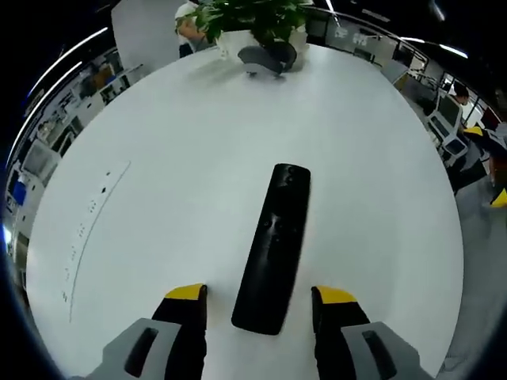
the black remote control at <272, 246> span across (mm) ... 41
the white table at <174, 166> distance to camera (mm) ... 189
